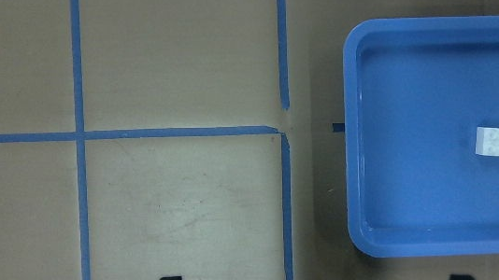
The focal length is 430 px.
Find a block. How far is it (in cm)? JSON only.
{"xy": [492, 141], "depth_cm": 49.3}
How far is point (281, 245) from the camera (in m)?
0.516
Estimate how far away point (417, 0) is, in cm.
50.8
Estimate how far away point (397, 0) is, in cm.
50.7
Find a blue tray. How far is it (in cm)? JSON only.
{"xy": [428, 80], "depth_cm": 50.9}
